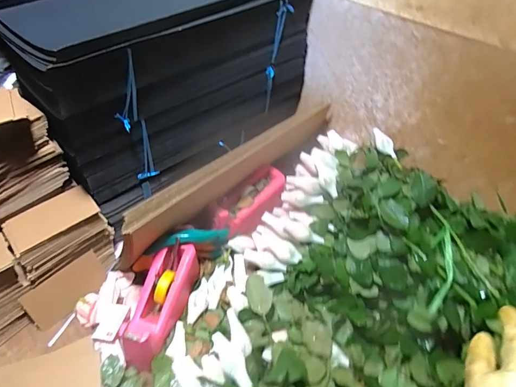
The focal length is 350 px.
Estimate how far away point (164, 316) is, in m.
0.56
